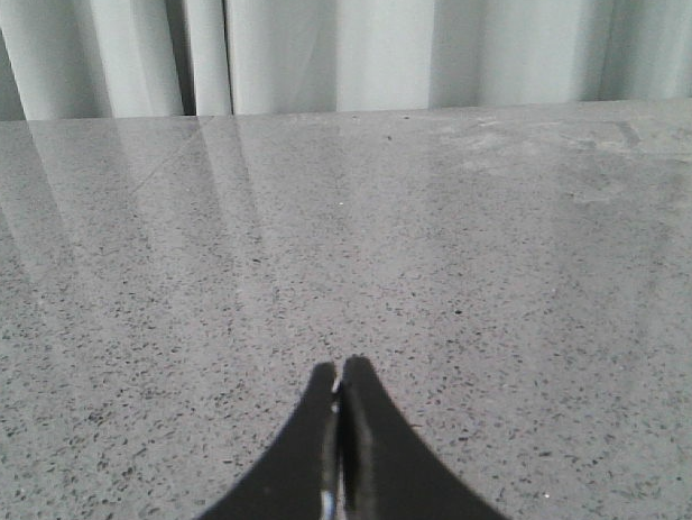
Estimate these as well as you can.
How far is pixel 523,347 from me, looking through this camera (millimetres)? approximately 252 millimetres
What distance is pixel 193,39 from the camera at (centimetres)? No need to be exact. approximately 61 centimetres
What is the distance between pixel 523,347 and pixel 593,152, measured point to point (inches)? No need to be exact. approximately 12 inches
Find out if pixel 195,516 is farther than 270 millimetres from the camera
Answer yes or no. no
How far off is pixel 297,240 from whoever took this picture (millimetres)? approximately 355 millimetres
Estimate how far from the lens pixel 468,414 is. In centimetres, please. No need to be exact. approximately 22 centimetres
